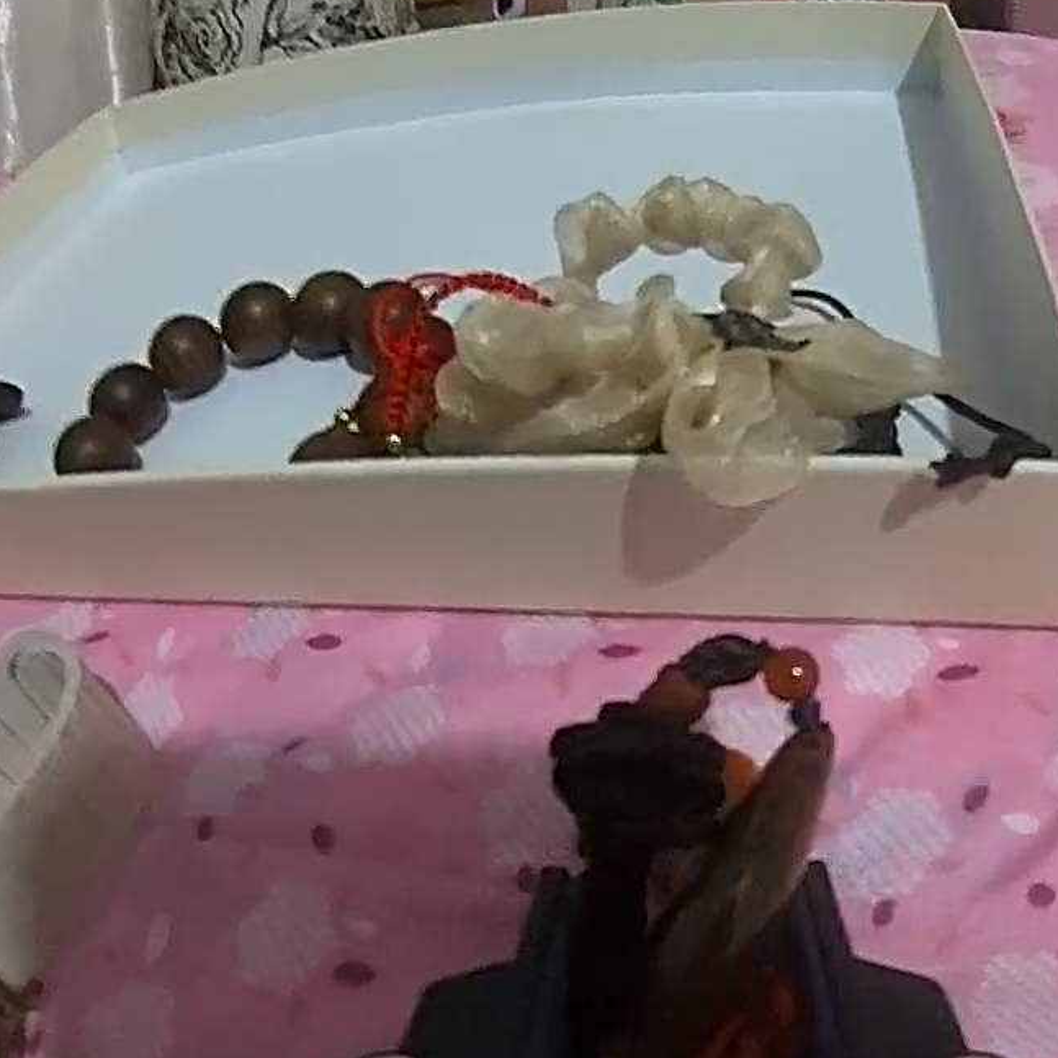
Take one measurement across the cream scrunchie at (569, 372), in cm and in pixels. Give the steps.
Real size ≈ 7.0 cm
Opposite edges: (481, 298), (944, 384)
Size in the image = √((944 − 481)² + (384 − 298)²) = 471 px
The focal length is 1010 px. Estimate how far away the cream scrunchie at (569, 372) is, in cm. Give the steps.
Distance from the camera = focal length × real size ÷ size in the image = 1010 × 7.0 ÷ 471 = 15.0 cm
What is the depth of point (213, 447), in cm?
20.7
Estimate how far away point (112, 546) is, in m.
0.164
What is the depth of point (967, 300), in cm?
20.7
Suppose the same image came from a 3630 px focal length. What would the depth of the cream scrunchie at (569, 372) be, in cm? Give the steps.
Distance from the camera = focal length × real size ÷ size in the image = 3630 × 7.0 ÷ 471 = 53.9 cm
